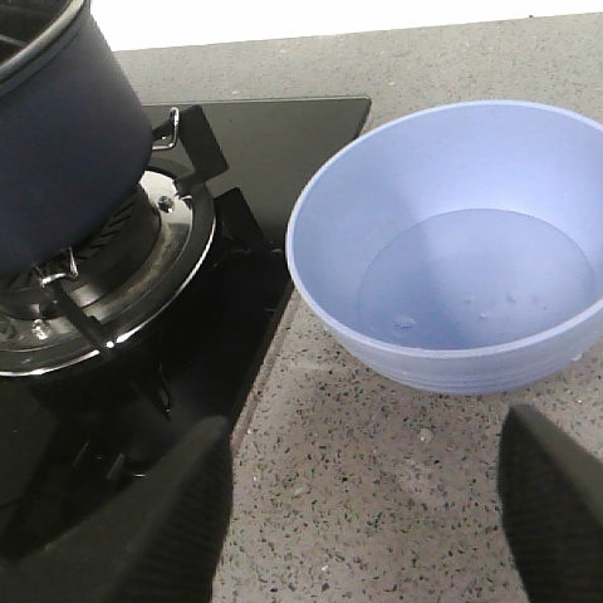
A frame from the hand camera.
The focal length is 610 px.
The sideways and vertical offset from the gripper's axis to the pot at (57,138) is 14 cm left and 4 cm up.
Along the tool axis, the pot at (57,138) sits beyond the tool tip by 18 cm.
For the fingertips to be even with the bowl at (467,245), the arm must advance 21 cm.
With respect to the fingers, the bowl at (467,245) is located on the right.
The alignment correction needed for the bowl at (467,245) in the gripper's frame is 5 cm right and 2 cm down.
